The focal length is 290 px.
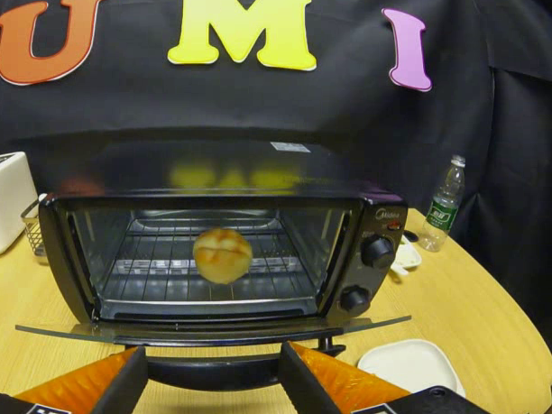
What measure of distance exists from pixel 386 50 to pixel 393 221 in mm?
590

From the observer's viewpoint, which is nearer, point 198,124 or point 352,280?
point 352,280

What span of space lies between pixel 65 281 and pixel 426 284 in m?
0.49

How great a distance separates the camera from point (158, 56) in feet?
1.56

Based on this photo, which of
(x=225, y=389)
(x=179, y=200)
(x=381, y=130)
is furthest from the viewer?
(x=381, y=130)

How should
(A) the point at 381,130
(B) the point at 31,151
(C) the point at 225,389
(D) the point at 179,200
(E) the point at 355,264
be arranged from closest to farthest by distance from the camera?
(C) the point at 225,389 → (D) the point at 179,200 → (E) the point at 355,264 → (B) the point at 31,151 → (A) the point at 381,130

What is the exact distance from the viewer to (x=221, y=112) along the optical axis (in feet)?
1.81

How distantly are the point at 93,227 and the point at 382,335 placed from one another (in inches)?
13.88

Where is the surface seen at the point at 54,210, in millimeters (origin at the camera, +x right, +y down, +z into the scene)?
(-163, 0, 168)

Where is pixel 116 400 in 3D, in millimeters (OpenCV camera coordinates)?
(-58, 86, 75)

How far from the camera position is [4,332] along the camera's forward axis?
0.628 ft

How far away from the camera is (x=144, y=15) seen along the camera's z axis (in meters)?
0.43

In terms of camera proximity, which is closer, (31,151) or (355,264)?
(355,264)

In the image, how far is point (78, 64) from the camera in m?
0.43

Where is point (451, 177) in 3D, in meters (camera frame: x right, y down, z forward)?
(0.318, -0.065, 0.446)

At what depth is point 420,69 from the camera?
1.996ft

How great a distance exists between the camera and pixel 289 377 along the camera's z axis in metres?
0.12

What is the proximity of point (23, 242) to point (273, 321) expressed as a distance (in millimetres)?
446

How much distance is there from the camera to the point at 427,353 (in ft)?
0.90

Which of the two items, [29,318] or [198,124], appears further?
[198,124]

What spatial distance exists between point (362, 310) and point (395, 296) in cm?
12.4

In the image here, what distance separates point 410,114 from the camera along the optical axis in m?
0.66

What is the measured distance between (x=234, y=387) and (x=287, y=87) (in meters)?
0.60
